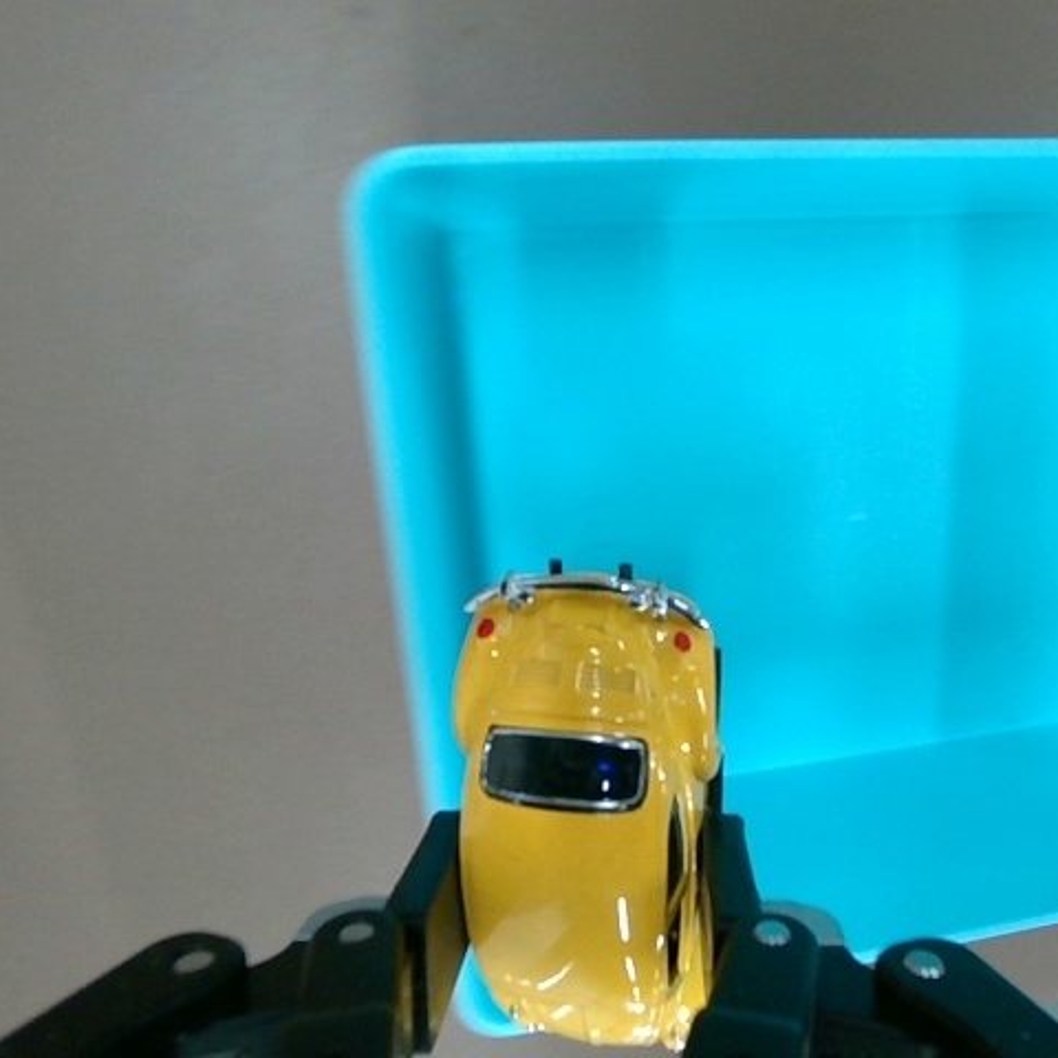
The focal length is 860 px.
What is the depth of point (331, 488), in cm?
29.3
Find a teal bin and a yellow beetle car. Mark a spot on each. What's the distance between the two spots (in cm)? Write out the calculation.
Teal bin: at (968, 419), depth ≈ 32.3 cm
Yellow beetle car: at (585, 677), depth ≈ 13.4 cm
Difference in the image plane ≈ 14.9 cm
Depth difference = 32.3 - 13.4 = 18.9 cm
Straight-line distance = √(difference in the image plane² + depth difference²) = √(14.9² + 18.9²) = 24.1 cm
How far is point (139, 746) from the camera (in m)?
0.31
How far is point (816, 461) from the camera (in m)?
0.32
